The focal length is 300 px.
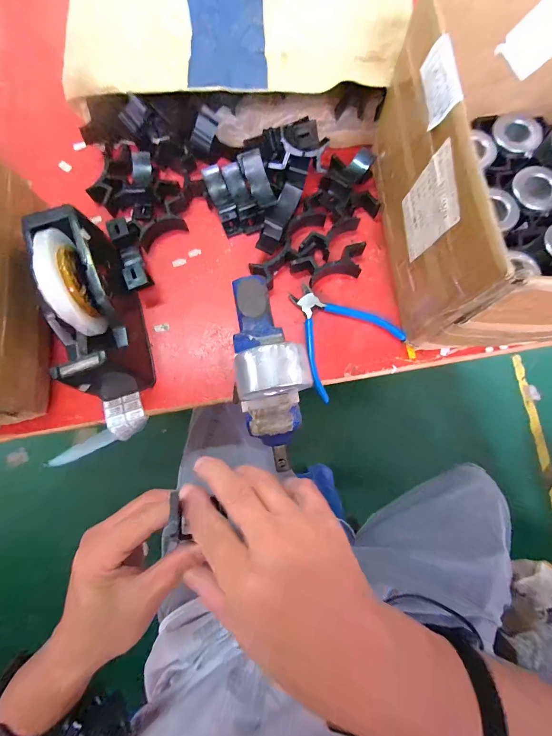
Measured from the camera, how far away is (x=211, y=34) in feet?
1.176

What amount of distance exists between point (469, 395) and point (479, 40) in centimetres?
117.8

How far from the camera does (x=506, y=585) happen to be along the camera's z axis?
0.443 m

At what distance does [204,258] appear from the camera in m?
0.416

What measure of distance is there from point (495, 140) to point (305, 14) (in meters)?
0.283

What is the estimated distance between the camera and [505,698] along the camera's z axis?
21.5cm

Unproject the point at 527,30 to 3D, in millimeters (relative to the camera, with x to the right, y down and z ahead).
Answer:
(264, -353, 314)

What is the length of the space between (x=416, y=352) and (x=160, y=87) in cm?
45.8

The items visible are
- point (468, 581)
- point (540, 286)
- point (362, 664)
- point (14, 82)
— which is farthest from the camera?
point (14, 82)

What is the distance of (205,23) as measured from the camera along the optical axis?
1.177 ft

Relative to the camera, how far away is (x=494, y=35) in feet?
1.046

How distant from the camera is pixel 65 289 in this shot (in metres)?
0.299

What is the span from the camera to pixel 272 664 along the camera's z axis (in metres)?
0.145

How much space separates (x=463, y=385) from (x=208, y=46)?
1308 mm

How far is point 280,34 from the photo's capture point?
1.192 feet

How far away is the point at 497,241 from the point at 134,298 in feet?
1.278

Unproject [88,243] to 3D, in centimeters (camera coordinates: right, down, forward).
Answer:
(-20.5, -13.6, 32.8)

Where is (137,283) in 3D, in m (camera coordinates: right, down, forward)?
(-0.171, -0.104, 0.369)

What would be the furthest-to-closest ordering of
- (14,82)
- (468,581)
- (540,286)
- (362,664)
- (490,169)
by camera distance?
(14,82) → (468,581) → (490,169) → (540,286) → (362,664)

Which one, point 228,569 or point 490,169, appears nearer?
point 228,569

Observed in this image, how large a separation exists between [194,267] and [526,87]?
49.2cm

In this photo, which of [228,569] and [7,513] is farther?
[7,513]
